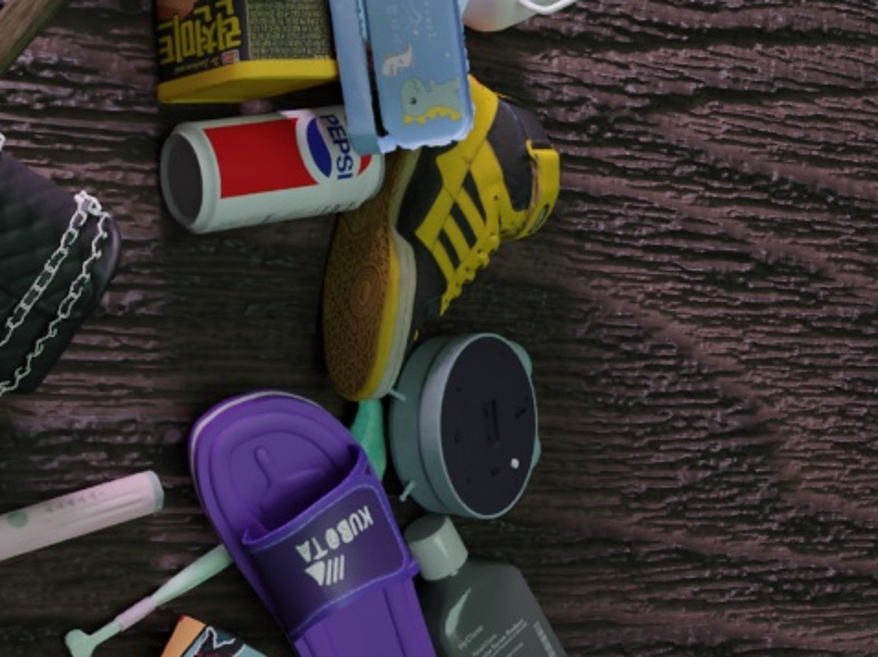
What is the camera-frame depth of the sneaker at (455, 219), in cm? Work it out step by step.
Edges: (542, 126), (324, 363)
Physical size across the view: about 21.6 cm
Apparent size = sqrt((542 - 324)^2 + (363 - 126)^2) = 322 px
Focal length: about 1690 px
Distance = focal length * physical size / apparent size = 1690 * 21.6 / 322 = 113.4 cm
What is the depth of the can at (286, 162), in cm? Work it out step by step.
Edges: (159, 185), (384, 157)
Physical size across the view: about 14.5 cm
Apparent size = sqrt((384 - 159)^2 + (185 - 157)^2) = 227 px
Distance = focal length * physical size / apparent size = 1690 * 14.5 / 227 = 108.0 cm
